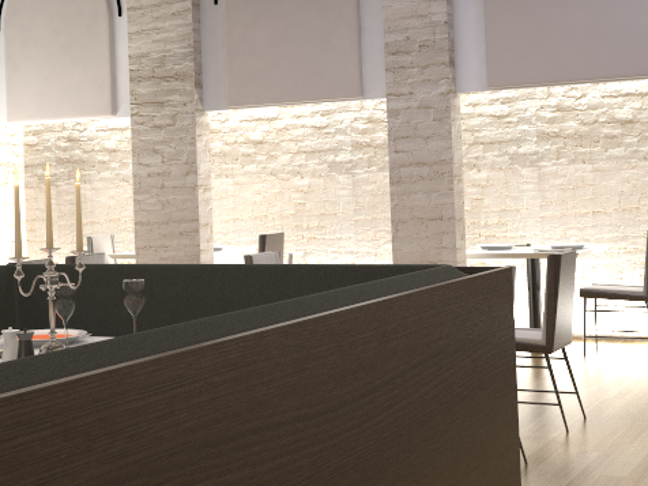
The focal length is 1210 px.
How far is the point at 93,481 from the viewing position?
216cm

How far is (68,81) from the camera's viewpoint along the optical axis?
33.4ft

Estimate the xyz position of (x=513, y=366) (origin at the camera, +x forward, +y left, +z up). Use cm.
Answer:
(452, -68, -45)

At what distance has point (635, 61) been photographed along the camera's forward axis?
26.9 ft

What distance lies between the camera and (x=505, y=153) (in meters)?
10.1

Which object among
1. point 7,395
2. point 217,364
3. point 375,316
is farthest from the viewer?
point 375,316

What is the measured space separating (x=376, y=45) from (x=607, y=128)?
80.2 inches

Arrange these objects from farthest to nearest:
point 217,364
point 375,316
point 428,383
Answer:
point 428,383, point 375,316, point 217,364

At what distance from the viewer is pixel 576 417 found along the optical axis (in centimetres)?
676

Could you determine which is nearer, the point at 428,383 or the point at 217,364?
the point at 217,364

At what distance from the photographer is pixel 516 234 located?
396 inches

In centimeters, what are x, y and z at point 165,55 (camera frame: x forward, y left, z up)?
(966, 128, 152)

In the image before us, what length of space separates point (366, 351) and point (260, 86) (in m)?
6.32

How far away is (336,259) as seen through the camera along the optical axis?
35.3 ft

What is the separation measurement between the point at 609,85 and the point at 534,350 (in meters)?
3.91

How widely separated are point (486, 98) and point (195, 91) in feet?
7.96

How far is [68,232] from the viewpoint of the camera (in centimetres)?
1199

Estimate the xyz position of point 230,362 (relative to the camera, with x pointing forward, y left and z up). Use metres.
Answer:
(2.62, 0.20, -0.26)

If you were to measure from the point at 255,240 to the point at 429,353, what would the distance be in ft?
24.4

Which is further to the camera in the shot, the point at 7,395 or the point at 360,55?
the point at 360,55

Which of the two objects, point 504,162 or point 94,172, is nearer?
point 504,162

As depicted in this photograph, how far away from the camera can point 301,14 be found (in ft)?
30.2

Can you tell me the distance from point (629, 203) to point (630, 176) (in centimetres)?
21
